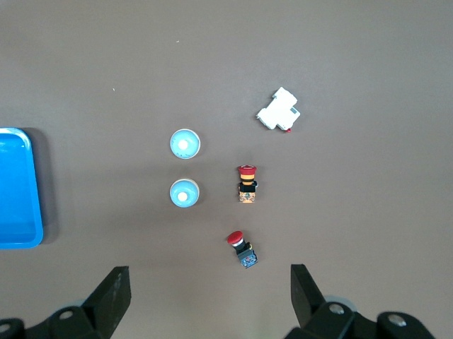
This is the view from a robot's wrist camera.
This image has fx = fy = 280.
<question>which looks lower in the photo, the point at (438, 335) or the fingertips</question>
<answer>The point at (438, 335) is lower in the photo.</answer>
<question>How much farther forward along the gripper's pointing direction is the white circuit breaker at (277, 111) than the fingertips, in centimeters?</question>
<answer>Roughly 39.9 cm ahead of the tips.</answer>
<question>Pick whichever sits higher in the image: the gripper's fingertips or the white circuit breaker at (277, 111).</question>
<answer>The white circuit breaker at (277, 111) is higher in the image.</answer>
